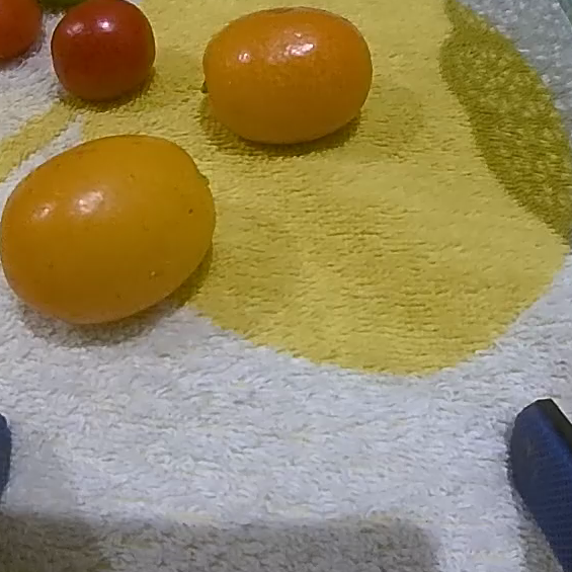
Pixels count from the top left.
Which direction, right or left, gets the smooth orange-yellow fruit near column 111, row 224 over to the orange near column 287, row 73? right
Down or up in the picture: which way must the orange near column 287, row 73 go to end up at the smooth orange-yellow fruit near column 111, row 224? down
Would the orange near column 287, row 73 be narrow enough to fit between fingers spread 9.5 cm apart? (yes/no) yes
I need to know whether the smooth orange-yellow fruit near column 111, row 224 is too wide for fingers that open to 3 cm. Is it? (yes/no) yes
